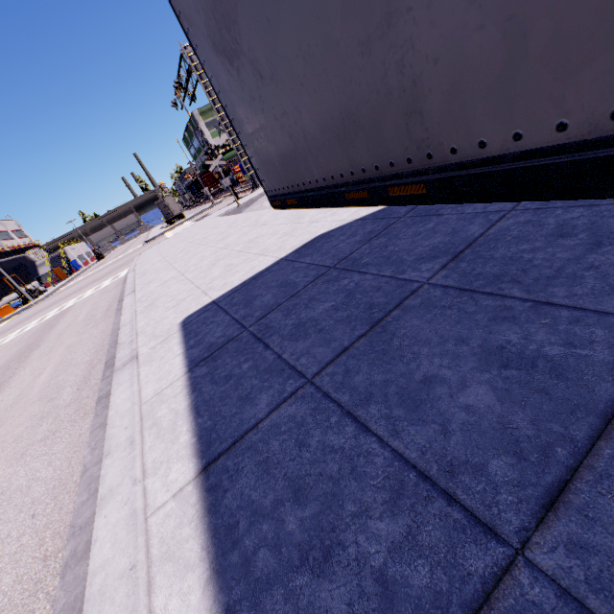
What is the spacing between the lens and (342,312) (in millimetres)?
2730

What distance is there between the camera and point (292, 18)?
58.3 inches

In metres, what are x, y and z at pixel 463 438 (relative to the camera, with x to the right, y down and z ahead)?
(0.70, 0.59, 1.36)

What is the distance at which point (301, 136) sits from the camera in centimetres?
203

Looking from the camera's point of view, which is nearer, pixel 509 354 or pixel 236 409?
pixel 509 354

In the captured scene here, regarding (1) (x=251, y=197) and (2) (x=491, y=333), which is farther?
(1) (x=251, y=197)

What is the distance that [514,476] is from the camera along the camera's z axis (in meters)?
1.17

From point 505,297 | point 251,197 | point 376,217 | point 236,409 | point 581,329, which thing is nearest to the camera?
point 581,329

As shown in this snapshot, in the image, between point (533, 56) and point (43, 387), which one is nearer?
point (533, 56)

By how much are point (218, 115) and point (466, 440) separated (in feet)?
75.9

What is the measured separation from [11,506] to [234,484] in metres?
2.95

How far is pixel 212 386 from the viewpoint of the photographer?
267 centimetres

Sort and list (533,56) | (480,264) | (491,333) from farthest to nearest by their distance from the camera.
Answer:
(480,264)
(491,333)
(533,56)

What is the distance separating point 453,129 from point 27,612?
11.6ft

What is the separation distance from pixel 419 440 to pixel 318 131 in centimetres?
179

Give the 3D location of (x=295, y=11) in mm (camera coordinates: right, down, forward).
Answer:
(-56, -1382, 1438)

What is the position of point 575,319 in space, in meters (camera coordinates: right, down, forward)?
(1.41, 0.07, 1.61)

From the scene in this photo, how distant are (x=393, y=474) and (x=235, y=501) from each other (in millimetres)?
848

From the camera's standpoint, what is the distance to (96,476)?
2668 millimetres

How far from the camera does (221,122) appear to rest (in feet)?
64.7

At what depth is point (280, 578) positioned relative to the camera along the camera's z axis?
1230mm

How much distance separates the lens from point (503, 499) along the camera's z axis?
44.3 inches

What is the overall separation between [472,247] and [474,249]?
64mm
